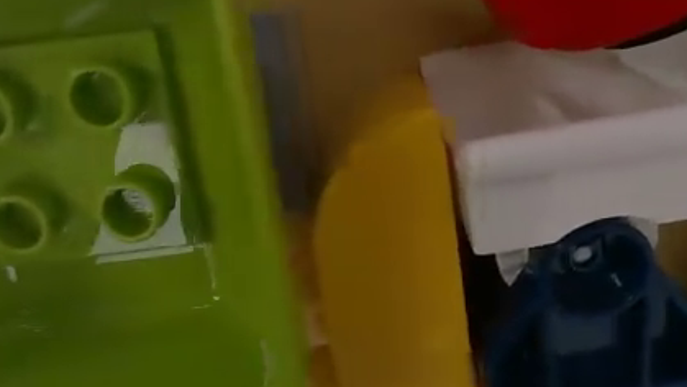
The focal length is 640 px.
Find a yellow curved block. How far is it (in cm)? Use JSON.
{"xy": [386, 228], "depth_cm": 8.5}
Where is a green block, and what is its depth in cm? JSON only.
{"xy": [105, 107], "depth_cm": 9.2}
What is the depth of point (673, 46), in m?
0.087
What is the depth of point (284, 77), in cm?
10.7
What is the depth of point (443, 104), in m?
0.087
